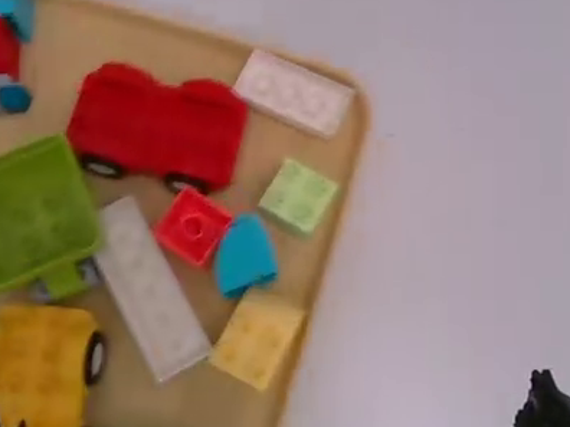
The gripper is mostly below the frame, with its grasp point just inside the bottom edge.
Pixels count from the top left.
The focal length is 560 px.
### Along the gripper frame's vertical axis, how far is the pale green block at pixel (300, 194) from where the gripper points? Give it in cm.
In the end effector's frame, the vertical correction needed to align with the pale green block at pixel (300, 194) is 5.1 cm down.

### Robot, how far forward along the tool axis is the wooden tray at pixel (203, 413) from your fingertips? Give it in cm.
Approximately 14.6 cm.

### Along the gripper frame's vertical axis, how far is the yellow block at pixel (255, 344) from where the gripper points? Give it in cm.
The TCP, moving up or down in the end effector's frame to center on the yellow block at pixel (255, 344), needs to go 10.9 cm down.

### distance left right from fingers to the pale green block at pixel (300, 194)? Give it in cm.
2.5 cm to the right, roughly.

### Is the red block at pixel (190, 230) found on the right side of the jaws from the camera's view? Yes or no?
no

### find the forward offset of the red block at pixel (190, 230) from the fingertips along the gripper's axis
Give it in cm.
19.1 cm forward.

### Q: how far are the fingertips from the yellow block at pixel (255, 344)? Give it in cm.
Around 18.9 cm to the yellow block at pixel (255, 344).

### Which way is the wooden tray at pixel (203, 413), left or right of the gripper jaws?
Left!

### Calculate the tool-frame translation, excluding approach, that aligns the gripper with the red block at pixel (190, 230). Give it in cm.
Aligning the claw with the red block at pixel (190, 230) in the gripper's own frame takes 3.3 cm to the left and 6.5 cm down.

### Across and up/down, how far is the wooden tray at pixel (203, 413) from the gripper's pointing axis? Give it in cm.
The alignment correction needed for the wooden tray at pixel (203, 413) in the tool frame is 2.6 cm to the left and 14.9 cm down.

